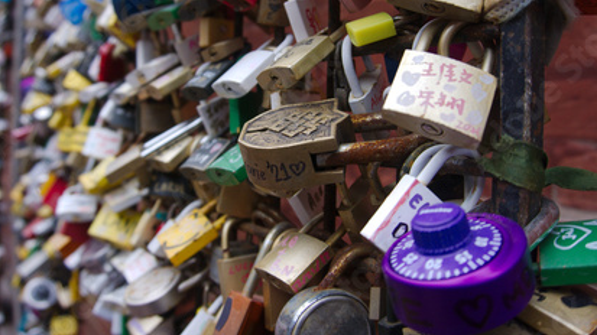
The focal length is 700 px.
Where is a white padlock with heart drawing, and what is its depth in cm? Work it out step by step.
Pixel: (441, 91)
Edges: (417, 35), (467, 148)
Size in pixels = sqrt((467 - 417)^2 + (148 - 35)^2) = 124 px
Real size ≈ 4.5 cm
Distance = focal length * real size / size in pixels = 700 * 4.5 / 124 = 25.4 cm
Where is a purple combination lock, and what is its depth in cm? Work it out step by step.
Pixel: (458, 272)
Edges: (385, 277), (529, 264)
Size in pixels = sqrt((529 - 385)^2 + (277 - 264)^2) = 145 px
Real size ≈ 4.8 cm
Distance = focal length * real size / size in pixels = 700 * 4.8 / 145 = 23.2 cm
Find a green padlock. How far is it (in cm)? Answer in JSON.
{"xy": [583, 254], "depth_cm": 25.0}
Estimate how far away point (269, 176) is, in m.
0.306
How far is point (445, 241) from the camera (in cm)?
23.6
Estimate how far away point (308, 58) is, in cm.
32.1
